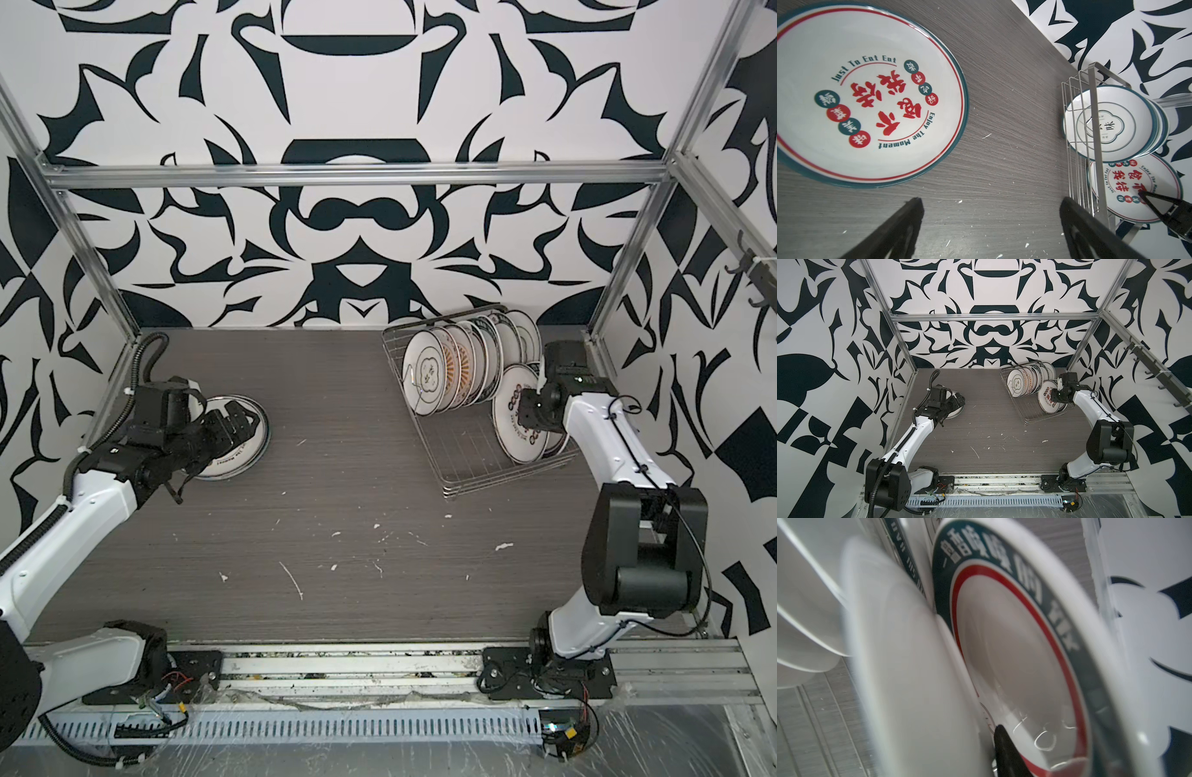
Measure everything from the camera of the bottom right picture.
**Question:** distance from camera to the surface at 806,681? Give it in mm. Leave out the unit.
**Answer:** 216

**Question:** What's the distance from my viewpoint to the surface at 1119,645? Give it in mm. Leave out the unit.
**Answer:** 271

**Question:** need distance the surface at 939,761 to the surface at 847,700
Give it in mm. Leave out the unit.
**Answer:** 230

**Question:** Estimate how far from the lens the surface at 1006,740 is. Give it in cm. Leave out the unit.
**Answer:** 7.6

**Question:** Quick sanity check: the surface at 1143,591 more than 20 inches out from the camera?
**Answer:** Nope

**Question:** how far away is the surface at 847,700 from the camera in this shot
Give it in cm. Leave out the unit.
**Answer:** 21.5

